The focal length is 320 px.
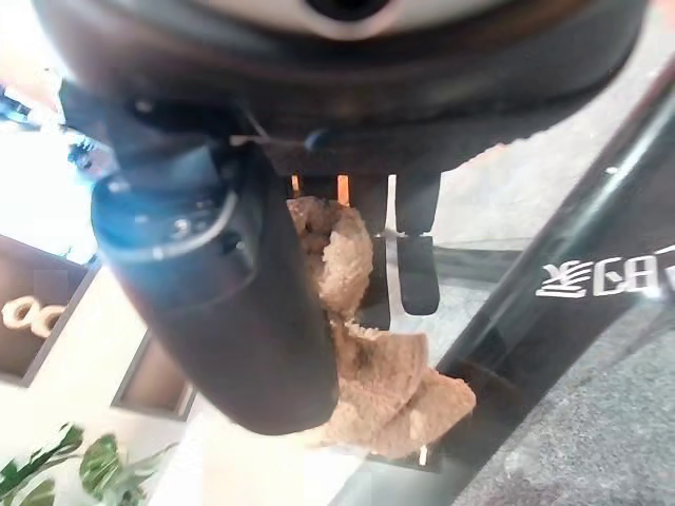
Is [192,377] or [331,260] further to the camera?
[331,260]

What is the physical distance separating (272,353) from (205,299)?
0.019 metres

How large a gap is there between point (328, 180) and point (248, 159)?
4.6cm

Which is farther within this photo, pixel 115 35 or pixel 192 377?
pixel 192 377

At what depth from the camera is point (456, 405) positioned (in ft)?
0.340

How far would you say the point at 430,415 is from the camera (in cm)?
10.1

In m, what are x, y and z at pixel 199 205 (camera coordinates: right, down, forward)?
(-0.023, -0.009, 0.051)

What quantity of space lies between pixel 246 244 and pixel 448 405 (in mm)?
87

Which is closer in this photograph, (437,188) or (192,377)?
(192,377)

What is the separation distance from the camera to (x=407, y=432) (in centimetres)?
10.1

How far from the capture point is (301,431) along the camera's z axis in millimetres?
87

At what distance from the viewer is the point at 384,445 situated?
102 millimetres

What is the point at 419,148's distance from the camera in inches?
2.56

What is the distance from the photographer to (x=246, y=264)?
0.053 meters

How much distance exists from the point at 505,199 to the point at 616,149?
0.576m

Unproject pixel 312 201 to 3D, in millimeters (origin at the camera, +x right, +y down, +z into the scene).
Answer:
(-8, -17, 92)

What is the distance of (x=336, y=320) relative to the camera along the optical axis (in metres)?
0.090

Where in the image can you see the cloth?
(365, 347)
